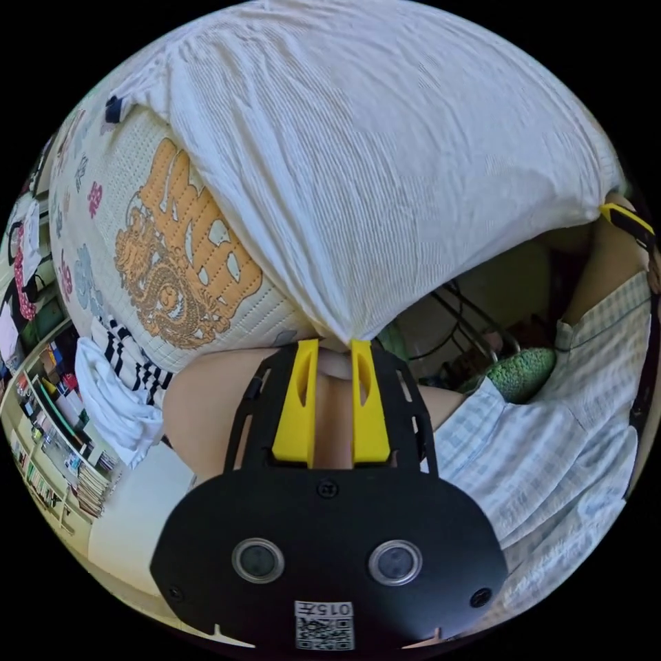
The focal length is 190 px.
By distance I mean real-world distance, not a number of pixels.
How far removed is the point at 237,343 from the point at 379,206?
0.189 meters

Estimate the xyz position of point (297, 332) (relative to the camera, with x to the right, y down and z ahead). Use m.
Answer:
(-0.035, -0.004, 0.183)

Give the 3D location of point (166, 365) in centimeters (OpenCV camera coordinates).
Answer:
(-23.6, 4.0, 20.8)

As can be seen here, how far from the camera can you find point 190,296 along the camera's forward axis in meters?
0.159

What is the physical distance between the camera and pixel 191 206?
0.112m

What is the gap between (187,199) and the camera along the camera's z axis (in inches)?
4.25

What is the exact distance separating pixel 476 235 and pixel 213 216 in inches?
8.64

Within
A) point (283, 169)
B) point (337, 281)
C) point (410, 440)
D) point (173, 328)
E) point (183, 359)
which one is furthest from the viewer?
point (183, 359)

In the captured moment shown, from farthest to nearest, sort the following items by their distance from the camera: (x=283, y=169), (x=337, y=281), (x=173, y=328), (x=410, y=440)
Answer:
(x=173, y=328), (x=337, y=281), (x=283, y=169), (x=410, y=440)

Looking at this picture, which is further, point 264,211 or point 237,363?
point 237,363

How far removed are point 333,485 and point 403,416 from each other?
40 mm

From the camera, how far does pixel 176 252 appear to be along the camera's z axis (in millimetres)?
134

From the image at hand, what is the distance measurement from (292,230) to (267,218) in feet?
0.066

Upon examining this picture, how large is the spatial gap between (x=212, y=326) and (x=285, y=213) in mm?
138

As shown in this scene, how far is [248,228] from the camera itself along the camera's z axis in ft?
0.378

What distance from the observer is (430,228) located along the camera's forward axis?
0.402ft

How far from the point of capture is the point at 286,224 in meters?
0.118

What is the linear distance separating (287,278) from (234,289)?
55 mm

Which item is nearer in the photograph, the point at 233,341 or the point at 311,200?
the point at 311,200

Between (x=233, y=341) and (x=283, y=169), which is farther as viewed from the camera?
(x=233, y=341)

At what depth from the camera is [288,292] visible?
14.9cm

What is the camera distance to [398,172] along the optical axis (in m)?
0.096

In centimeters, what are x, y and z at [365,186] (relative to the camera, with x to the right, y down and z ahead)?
(2.1, -10.0, 10.4)
